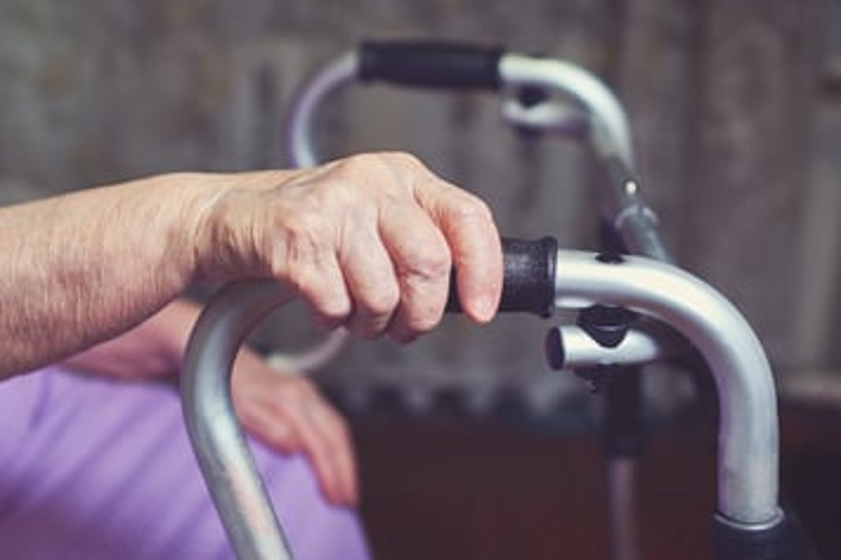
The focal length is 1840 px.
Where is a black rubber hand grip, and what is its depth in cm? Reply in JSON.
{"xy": [431, 64], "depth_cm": 138.5}
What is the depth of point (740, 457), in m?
0.90
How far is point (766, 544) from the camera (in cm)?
90.8
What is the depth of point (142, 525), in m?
1.25
